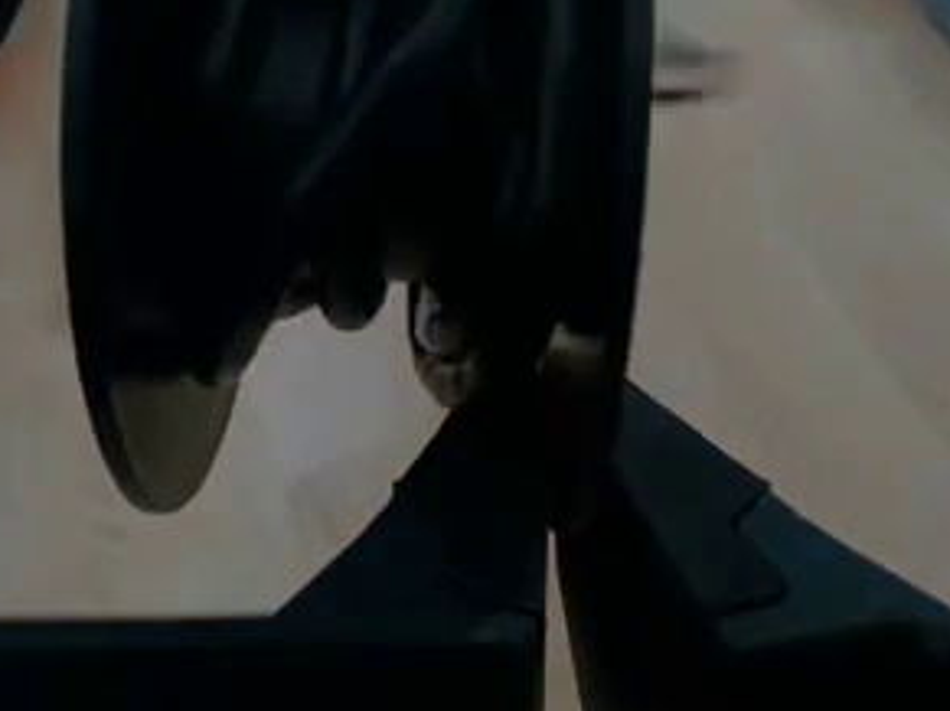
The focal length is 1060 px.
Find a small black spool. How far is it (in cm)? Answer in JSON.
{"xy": [357, 119], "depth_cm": 9.5}
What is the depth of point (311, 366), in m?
0.34
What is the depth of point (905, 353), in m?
0.30
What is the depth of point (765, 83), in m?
0.38
